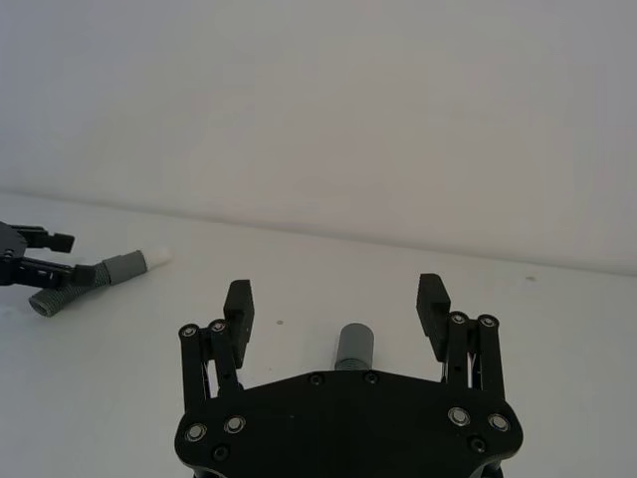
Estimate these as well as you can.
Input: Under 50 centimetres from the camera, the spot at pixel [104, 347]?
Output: Yes.
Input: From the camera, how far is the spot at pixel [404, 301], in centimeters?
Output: Roughly 37.3 centimetres.
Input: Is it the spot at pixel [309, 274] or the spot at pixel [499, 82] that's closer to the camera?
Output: The spot at pixel [499, 82].
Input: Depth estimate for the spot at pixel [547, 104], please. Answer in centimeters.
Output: Roughly 32.9 centimetres.
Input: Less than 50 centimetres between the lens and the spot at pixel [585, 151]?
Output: Yes.
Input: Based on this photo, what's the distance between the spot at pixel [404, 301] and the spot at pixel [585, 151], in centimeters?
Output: Roughly 20.7 centimetres.
